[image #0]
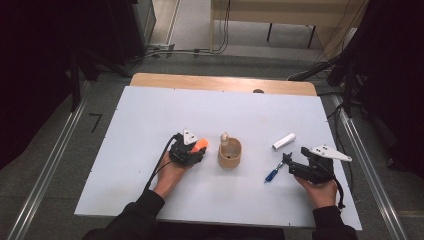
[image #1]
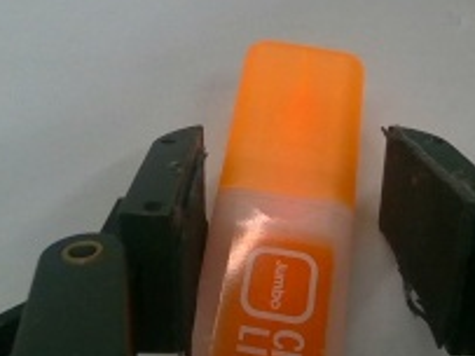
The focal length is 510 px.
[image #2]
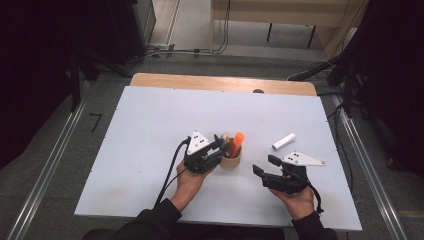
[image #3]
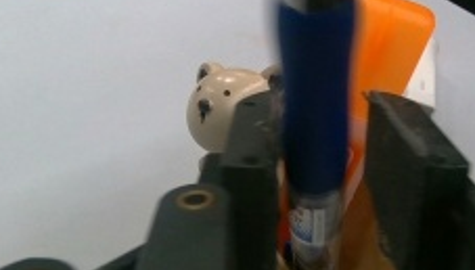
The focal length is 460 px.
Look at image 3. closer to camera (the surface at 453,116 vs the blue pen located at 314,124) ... The blue pen located at 314,124
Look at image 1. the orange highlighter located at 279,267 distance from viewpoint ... 3 inches
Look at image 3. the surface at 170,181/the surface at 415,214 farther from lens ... The surface at 170,181
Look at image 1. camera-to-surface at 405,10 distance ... 5 inches
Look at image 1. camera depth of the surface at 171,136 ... 4 inches
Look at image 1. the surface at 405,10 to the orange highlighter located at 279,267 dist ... 3 inches
